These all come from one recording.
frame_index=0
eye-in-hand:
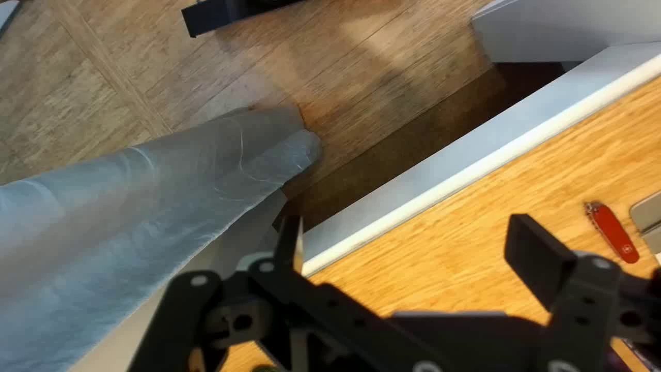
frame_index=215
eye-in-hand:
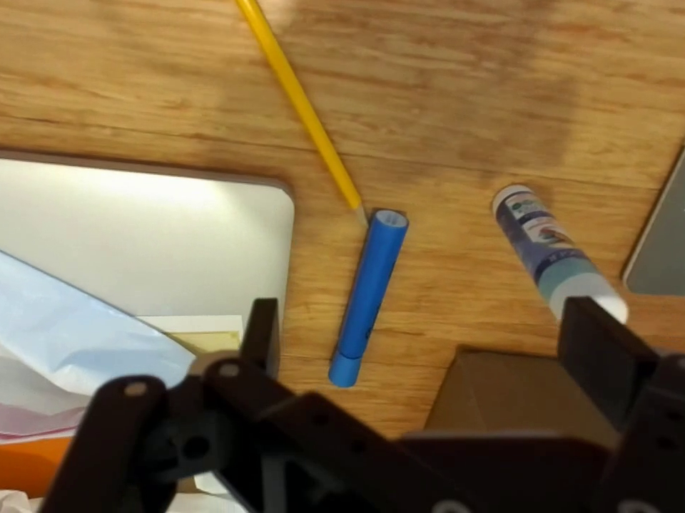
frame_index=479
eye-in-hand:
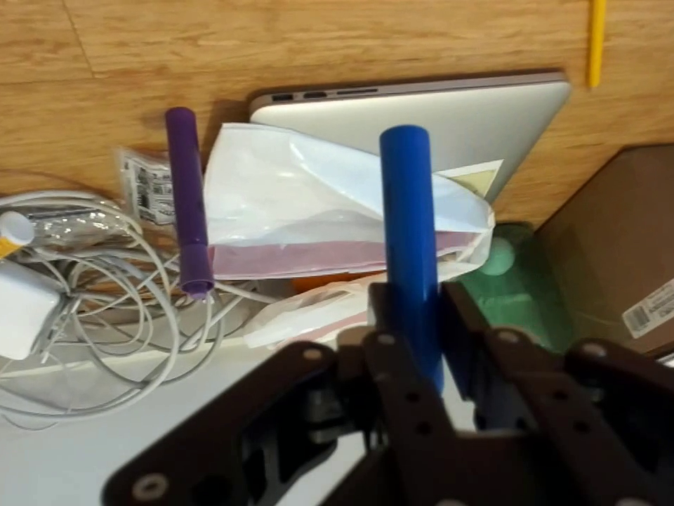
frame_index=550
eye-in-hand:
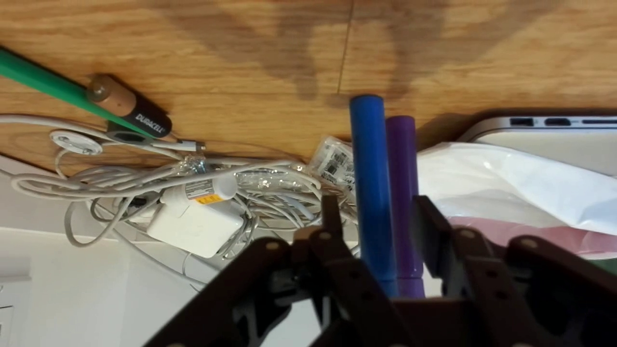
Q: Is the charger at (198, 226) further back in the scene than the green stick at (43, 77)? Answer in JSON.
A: {"value": true}
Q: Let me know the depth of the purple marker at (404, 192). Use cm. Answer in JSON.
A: {"value_cm": 19.9}
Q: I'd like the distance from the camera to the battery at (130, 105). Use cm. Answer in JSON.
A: {"value_cm": 17.1}
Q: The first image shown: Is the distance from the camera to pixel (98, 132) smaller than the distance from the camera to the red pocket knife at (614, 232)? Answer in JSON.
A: {"value": false}
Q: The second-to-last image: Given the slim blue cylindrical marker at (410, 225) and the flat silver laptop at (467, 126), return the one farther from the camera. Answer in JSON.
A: {"value": "flat silver laptop"}
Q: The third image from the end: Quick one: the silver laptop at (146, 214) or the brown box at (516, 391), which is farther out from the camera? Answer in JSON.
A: {"value": "brown box"}
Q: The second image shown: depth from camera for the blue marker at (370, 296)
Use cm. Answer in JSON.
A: {"value_cm": 28.3}
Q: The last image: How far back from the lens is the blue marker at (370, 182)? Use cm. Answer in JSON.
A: {"value_cm": 17.1}
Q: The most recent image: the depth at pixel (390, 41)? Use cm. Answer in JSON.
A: {"value_cm": 13.5}
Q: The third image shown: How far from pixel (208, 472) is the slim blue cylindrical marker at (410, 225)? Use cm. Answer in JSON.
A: {"value_cm": 10.0}
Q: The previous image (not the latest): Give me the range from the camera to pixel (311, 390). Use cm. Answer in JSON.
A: {"value_cm": 11.1}
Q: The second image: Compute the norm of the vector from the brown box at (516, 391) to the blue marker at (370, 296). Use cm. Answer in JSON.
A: {"value_cm": 10.2}
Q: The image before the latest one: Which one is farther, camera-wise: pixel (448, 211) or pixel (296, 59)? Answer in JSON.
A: {"value": "pixel (448, 211)"}
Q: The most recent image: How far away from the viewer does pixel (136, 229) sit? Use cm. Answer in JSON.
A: {"value_cm": 40.5}
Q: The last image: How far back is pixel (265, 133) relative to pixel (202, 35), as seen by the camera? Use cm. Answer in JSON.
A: {"value_cm": 9.9}
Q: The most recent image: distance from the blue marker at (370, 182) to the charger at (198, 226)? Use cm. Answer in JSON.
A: {"value_cm": 21.5}
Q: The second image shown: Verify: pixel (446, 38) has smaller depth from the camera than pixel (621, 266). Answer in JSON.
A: {"value": true}
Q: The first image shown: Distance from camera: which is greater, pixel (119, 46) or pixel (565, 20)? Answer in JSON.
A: {"value": "pixel (119, 46)"}
